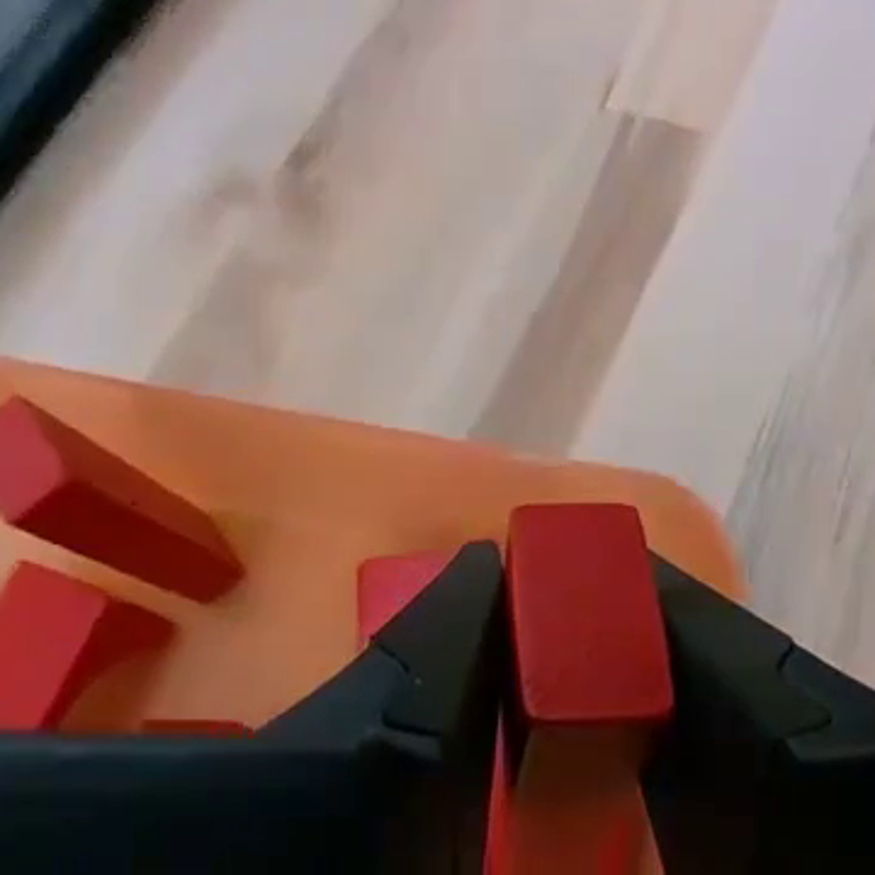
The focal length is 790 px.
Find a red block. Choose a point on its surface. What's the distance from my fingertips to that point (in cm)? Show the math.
Where the fingertips would meet: at (560, 583), depth ≈ 11.0 cm
Red block: at (69, 489), depth ≈ 14.9 cm
Ahead = object depth - fingertip depth = 14.9 - 11.0 = 3.9 cm
Right of the fingertips ≈ -9.0 cm
Down from the fingertips ≈ -1.1 cm
Total distance = √(ahead² + right² + down²) = √(3.9² + (-9.0)² + (-1.1)²) = 9.9 cm
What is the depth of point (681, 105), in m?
0.251
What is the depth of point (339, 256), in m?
0.251
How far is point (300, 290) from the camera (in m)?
0.249
